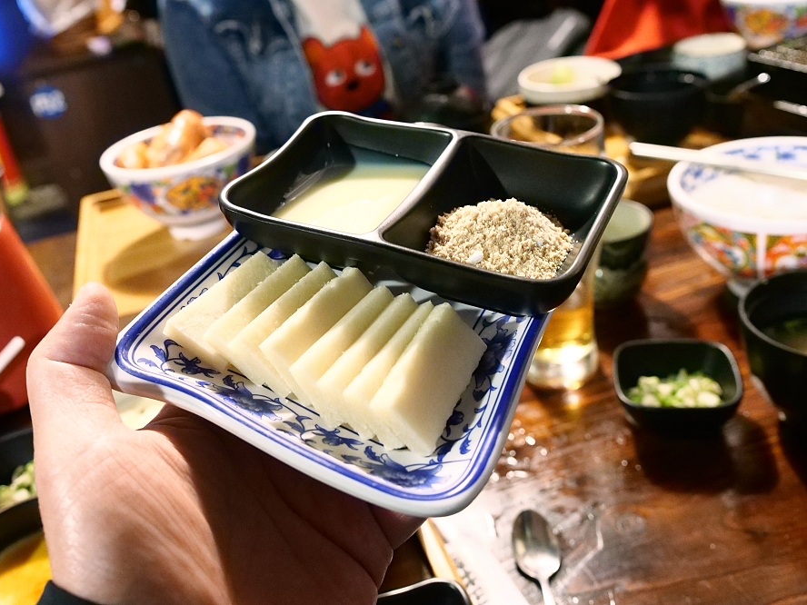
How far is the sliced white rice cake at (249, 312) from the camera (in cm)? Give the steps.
Edges: (295, 255), (222, 355)
Actual size ≈ 6.2 cm
Size in the image = √((295 − 222)² + (355 − 255)²) = 124 px
Focal length ≈ 710 px
Distance from the camera = focal length × actual size ÷ size in the image = 710 × 6.2 ÷ 124 = 35.5 cm
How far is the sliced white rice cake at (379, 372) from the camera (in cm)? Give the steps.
Edges: (419, 305), (389, 450)
Actual size ≈ 6.5 cm
Size in the image = √((419 − 389)² + (450 − 305)²) = 148 px
Distance from the camera = focal length × actual size ÷ size in the image = 710 × 6.5 ÷ 148 = 31.2 cm
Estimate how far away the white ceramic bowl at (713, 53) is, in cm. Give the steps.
Edges: (671, 59), (746, 54)
Actual size ≈ 7.8 cm
Size in the image = √((746 − 671)² + (59 − 54)²) = 75 px
Distance from the camera = focal length × actual size ÷ size in the image = 710 × 7.8 ÷ 75 = 73.8 cm
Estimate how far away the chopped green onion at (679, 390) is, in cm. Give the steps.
Edges: (625, 393), (722, 393)
Actual size ≈ 6.0 cm
Size in the image = 722 − 625 = 97 px
Distance from the camera = focal length × actual size ÷ size in the image = 710 × 6.0 ÷ 97 = 43.9 cm
